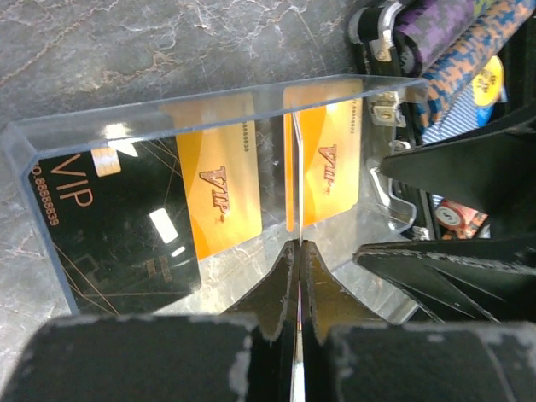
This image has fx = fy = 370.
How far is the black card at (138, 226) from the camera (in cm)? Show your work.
Physical size: about 5.5 cm
Endpoints: (46, 242), (189, 218)
Size in the image = sqrt((189 - 46)^2 + (242 - 218)^2) = 145 px
Distance = focal length * physical size / size in the image = 370 * 5.5 / 145 = 14.0 cm
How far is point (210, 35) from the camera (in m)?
0.180
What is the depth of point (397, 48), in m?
0.221
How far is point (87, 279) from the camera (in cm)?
14.5
